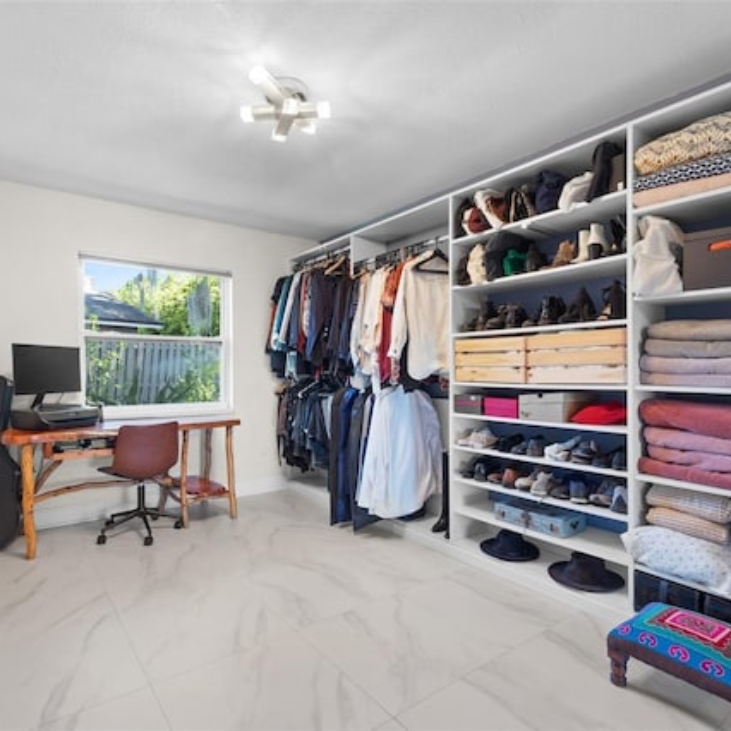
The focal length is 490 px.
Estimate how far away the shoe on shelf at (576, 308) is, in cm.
242.8
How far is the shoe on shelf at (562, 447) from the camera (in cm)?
250.2
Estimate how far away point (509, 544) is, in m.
2.710
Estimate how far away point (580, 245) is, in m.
2.371
